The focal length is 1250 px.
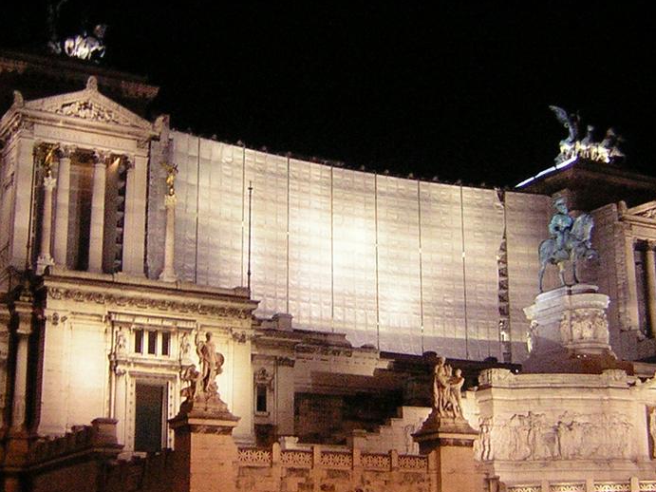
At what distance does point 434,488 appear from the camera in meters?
39.2

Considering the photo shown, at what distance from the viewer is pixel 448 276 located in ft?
261

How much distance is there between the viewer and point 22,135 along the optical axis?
60025 millimetres

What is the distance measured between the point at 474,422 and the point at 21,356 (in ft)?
62.8

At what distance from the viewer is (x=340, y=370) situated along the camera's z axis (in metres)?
62.5

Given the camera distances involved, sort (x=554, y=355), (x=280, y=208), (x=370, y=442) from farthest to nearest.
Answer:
(x=280, y=208)
(x=554, y=355)
(x=370, y=442)

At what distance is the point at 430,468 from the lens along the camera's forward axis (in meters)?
39.5

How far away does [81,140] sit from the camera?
6139 cm

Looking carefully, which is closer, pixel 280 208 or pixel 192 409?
pixel 192 409

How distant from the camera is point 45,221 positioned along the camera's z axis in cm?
5984

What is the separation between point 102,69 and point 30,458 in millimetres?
22325

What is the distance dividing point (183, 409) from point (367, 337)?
1564 inches

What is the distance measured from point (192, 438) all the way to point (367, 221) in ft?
139

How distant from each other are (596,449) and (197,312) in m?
18.4

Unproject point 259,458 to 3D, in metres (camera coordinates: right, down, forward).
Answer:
(-2.00, 6.26, 37.21)

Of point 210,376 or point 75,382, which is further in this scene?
point 75,382

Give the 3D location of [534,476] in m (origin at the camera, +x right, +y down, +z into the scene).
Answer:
(8.39, 9.38, 50.57)

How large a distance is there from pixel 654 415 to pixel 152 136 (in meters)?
28.0

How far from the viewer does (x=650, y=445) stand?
176 ft

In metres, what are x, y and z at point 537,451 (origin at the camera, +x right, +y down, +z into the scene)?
(8.78, 8.62, 51.96)

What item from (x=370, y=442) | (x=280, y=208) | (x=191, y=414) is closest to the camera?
(x=191, y=414)

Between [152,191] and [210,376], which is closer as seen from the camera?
[210,376]

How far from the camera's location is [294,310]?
72767mm
